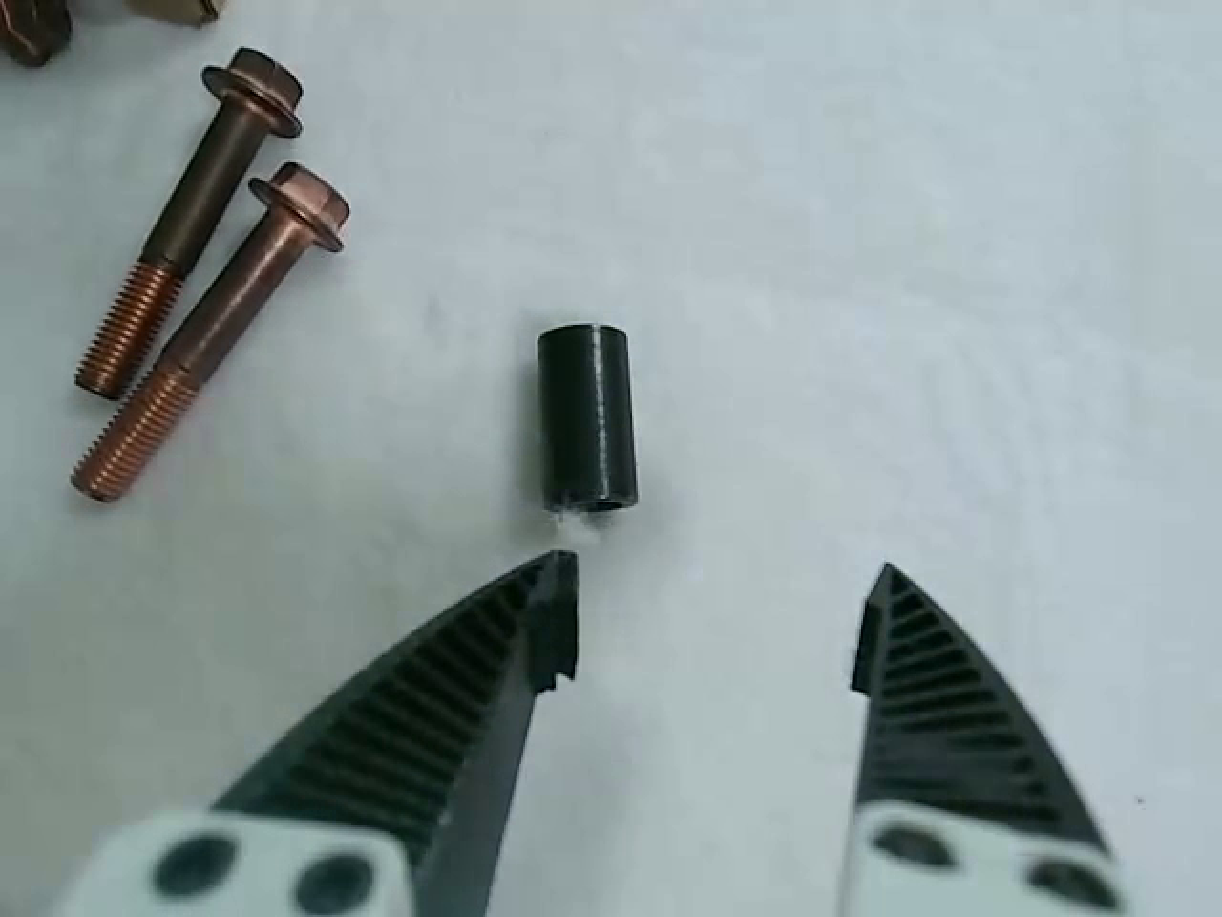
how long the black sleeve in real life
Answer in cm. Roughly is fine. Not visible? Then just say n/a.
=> 4 cm
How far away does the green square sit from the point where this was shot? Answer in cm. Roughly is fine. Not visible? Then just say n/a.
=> n/a
